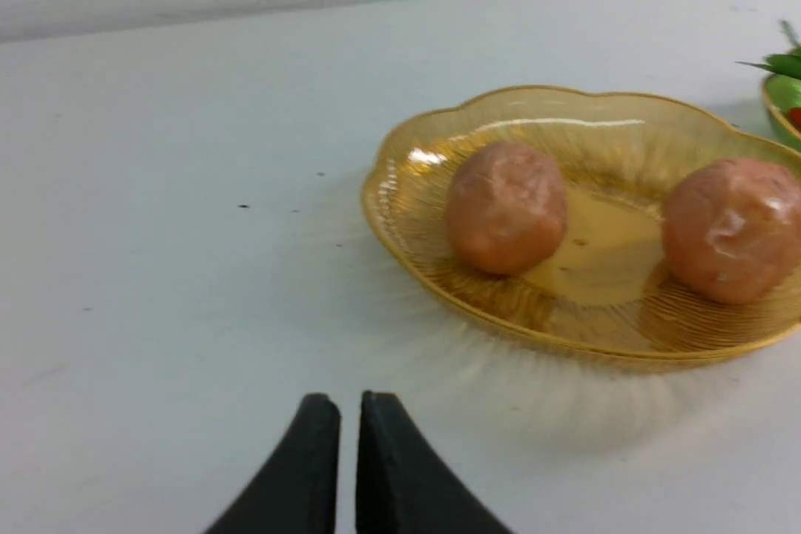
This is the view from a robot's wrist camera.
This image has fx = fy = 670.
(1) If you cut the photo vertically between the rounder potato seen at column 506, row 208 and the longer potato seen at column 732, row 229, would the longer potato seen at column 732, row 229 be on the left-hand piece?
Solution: no
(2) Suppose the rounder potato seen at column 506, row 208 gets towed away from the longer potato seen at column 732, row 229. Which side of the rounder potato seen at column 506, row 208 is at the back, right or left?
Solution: right
